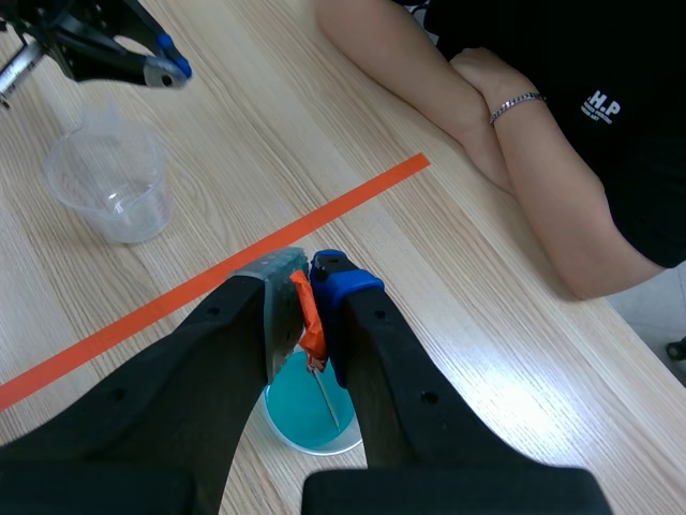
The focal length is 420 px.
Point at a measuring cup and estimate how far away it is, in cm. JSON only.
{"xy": [103, 168], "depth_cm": 41.0}
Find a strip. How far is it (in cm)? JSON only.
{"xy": [29, 381], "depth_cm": 36.0}
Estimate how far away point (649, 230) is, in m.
0.393
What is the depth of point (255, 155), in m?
0.479
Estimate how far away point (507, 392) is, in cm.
42.4
